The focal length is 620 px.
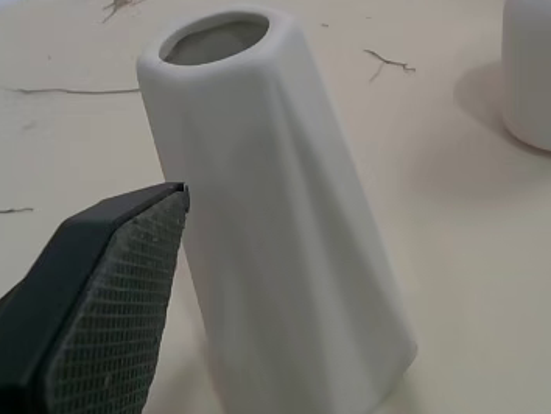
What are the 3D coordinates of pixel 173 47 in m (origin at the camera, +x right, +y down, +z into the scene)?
(-0.024, -0.038, 0.148)

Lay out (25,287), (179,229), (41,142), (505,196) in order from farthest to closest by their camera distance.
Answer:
(41,142) > (505,196) > (179,229) > (25,287)

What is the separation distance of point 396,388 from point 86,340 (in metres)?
0.149

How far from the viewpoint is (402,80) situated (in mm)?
350

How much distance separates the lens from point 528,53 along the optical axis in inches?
9.80

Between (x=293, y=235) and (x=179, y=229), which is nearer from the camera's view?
(x=179, y=229)

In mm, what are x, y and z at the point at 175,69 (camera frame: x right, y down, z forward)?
(-21, -30, 135)

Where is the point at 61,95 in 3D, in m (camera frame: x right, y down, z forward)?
(-0.145, -0.077, 0.435)

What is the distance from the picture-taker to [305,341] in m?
0.167

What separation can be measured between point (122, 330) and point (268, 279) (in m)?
0.081

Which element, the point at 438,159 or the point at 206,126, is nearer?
the point at 206,126

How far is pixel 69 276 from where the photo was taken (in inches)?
2.82

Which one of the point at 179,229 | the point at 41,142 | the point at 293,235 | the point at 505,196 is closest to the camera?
the point at 179,229

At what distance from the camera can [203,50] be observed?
0.152m

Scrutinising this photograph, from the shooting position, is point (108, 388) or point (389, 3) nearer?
point (108, 388)

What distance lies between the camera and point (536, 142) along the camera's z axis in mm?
270

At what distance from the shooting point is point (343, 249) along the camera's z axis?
161 millimetres

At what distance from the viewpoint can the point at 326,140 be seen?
0.492 ft

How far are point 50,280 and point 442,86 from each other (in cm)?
29.8

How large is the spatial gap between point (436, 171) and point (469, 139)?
0.030m

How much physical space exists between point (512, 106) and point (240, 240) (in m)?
0.179

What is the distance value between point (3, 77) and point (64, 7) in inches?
5.19

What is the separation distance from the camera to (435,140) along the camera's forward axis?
29.7 centimetres
